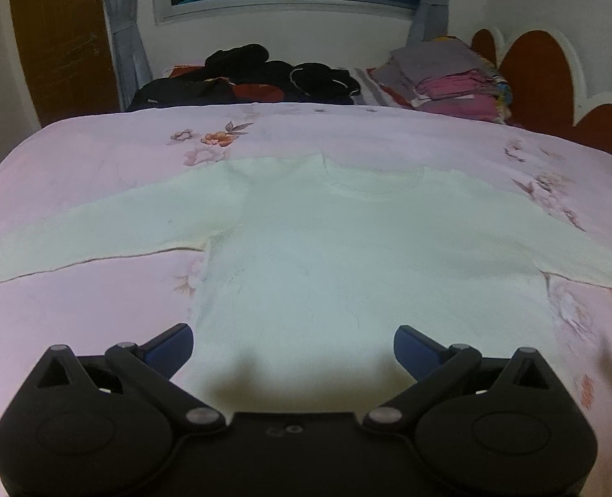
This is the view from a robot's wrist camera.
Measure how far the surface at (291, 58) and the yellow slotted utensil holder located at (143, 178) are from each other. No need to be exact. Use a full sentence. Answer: I don't see a yellow slotted utensil holder.
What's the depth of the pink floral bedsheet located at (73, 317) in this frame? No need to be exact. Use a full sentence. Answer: The pink floral bedsheet located at (73, 317) sits 9 inches from the camera.
